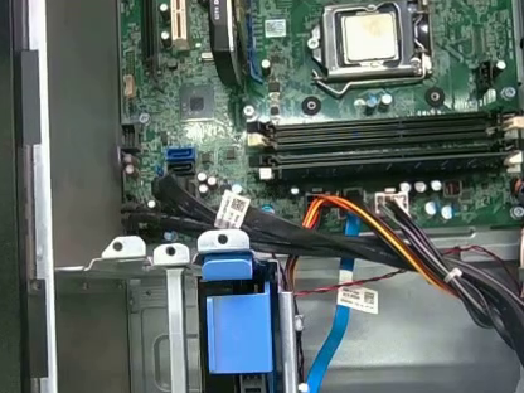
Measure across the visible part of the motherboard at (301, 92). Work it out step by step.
True size ≈ 24.3 cm
Endpoints: (122, 92), (519, 92)
Size in pixels = 519 - 122 = 397 px
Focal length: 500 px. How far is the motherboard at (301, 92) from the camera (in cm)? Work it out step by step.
Depth = focal length × true size / size in pixels = 500 × 24.3 / 397 = 30.6 cm
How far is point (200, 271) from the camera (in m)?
0.18
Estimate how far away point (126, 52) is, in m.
0.32
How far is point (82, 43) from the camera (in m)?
0.26
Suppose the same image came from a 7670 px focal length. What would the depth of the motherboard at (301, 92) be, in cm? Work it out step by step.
Depth = focal length × true size / size in pixels = 7670 × 24.3 / 397 = 469.5 cm
